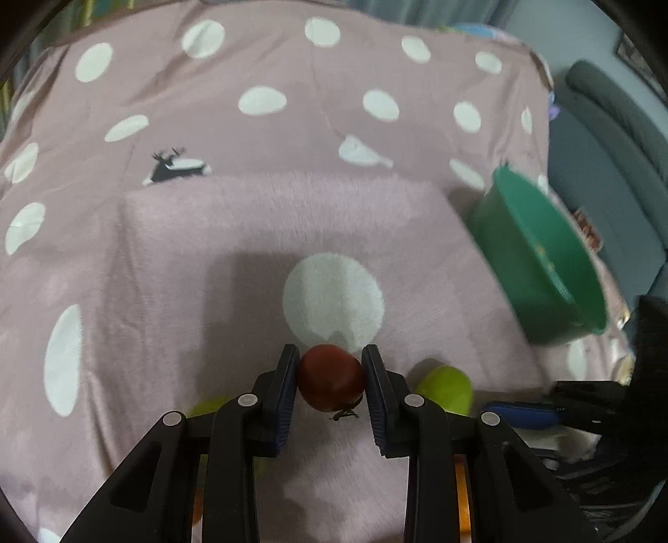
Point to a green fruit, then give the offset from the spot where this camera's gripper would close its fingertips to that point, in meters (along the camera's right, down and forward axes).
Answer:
(449, 386), offset (0.067, 0.023, -0.003)

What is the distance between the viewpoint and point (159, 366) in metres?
0.119

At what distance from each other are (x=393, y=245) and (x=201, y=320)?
150mm

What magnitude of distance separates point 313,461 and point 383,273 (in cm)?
13.6

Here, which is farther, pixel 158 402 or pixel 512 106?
pixel 512 106

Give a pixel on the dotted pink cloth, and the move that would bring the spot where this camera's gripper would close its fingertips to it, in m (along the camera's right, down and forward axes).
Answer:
(167, 259), offset (-0.109, -0.052, 0.015)

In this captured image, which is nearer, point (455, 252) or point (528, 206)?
point (455, 252)

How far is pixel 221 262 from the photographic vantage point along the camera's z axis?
160mm

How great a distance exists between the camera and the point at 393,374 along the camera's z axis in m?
0.099

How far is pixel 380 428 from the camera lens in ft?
0.249

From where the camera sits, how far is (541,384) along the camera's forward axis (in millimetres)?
139

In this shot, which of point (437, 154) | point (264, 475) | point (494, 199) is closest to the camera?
point (264, 475)

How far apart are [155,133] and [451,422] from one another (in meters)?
0.386

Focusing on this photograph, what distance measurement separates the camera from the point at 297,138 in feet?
0.881

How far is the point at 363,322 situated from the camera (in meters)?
0.169

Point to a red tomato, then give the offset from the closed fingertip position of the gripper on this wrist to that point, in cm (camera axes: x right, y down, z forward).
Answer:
(331,377), offset (0.0, 0.3, -2.8)

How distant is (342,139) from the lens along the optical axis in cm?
28.1

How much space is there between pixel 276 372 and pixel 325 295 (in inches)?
3.23

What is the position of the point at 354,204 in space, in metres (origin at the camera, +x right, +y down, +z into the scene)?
(0.018, -0.065, 0.202)

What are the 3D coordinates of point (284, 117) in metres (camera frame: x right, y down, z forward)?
(-0.064, -0.225, 0.287)
